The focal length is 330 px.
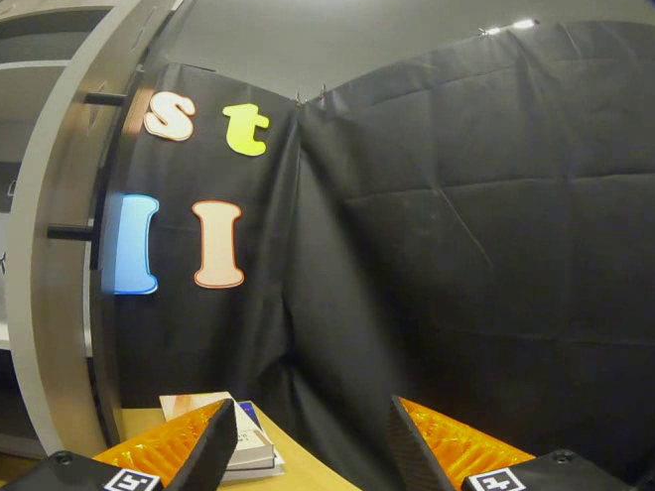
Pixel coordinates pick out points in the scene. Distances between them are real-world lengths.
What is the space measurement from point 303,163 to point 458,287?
79.0 cm

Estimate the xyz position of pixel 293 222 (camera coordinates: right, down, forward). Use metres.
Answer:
(-0.124, -0.096, 1.144)

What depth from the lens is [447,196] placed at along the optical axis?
751 mm

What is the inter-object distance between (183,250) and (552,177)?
99.2cm

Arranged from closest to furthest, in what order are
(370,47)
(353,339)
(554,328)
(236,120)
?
(554,328)
(353,339)
(236,120)
(370,47)

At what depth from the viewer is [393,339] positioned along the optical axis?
81.2cm

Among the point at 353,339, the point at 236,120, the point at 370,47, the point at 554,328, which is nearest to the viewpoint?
the point at 554,328

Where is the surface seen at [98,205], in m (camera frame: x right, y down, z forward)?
(-0.142, -0.031, 0.158)

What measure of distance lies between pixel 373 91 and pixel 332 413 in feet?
4.075

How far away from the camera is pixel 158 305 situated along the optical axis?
2.537 ft

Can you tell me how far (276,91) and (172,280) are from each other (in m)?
1.055

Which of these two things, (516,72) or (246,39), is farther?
(246,39)

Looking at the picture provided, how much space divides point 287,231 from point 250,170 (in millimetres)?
292

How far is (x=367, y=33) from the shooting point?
1.235m

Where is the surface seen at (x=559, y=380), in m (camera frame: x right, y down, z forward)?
(0.518, 0.320, 0.494)

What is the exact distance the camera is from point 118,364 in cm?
65.7

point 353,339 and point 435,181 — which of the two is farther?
point 353,339

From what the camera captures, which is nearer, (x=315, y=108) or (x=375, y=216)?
(x=375, y=216)

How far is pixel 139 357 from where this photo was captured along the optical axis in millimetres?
705

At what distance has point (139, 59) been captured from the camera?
0.311 meters

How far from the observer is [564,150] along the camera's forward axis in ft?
1.765

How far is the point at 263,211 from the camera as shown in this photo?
111.1 cm

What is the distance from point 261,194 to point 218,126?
0.333 metres
